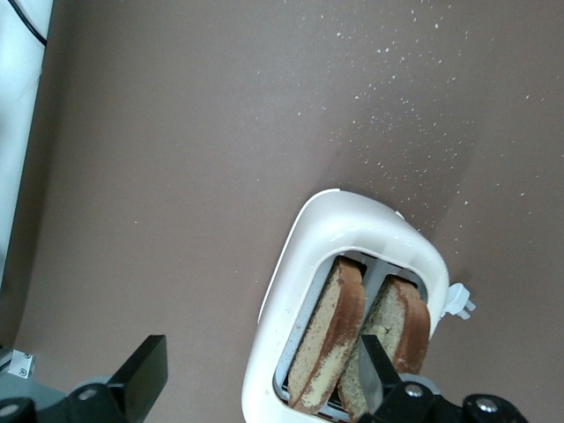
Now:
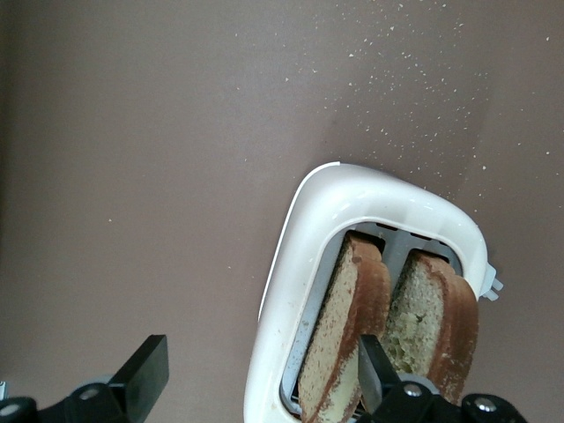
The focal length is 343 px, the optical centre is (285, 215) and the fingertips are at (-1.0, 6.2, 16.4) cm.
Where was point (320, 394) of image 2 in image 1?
[304, 382]
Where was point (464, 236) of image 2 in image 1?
[431, 268]
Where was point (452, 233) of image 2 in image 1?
[421, 265]
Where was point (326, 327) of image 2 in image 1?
[314, 331]
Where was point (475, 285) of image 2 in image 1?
[435, 308]
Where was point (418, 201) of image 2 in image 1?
[396, 237]
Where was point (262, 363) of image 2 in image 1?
[260, 356]
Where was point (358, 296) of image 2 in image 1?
[338, 310]
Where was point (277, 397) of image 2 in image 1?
[270, 385]
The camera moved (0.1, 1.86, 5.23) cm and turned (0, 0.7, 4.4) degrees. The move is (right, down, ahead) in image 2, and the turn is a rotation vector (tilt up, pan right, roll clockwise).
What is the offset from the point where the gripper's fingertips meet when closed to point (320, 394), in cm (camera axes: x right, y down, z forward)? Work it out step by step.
Same point in image 1: (304, 382)
Lens distortion: small
With the camera's turn undone = (304, 382) rotated by (0, -0.7, -4.4) degrees = (313, 380)
Parallax in y = 380 - 394 = -14 px
Pixels from centre = 380 - 215 = 165 px
Depth = (focal length × move down - pixels from centre × move ahead) / parallax = (343 × 1.86 - 165 × 5.23) / (-14) = (637.98 - 862.95) / (-14) = -224.97 / (-14) = 16.1 cm
Right of the camera = (x - centre x) × depth / focal length = (320 - 285) × 16.1 / 343 = 1.6 cm
Down from the camera = (y - centre y) × depth / focal length = (394 - 215) × 16.1 / 343 = 8.4 cm
From the fingertips = (right, down, depth) - fingertips = (1.6, 8.4, 16.1) - (-1.0, 6.2, 16.4) = (2.6, 2.2, -0.3) cm
Would closing now pinch that exact spot? no
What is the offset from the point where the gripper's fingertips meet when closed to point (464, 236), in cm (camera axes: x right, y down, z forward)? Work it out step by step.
Same point in image 1: (431, 268)
Lens distortion: small
With the camera's turn undone = (431, 268) rotated by (0, -0.7, -4.4) degrees = (430, 257)
Parallax in x = 430 - 464 = -34 px
Pixels from centre = 430 - 285 = 145 px
Depth = (focal length × move right - pixels from centre × move ahead) / parallax = (343 × 0.1 - 145 × 5.23) / (-34) = (34.3 - 758.35) / (-34) = -724.05 / (-34) = 21.3 cm
Right of the camera ≈ 11.3 cm
Down from the camera ≈ 1.3 cm
From the fingertips = (right, down, depth) - fingertips = (11.3, 1.3, 21.3) - (-1.0, 6.2, 16.4) = (12.3, -4.9, 4.9) cm
Would closing now pinch that exact spot? no
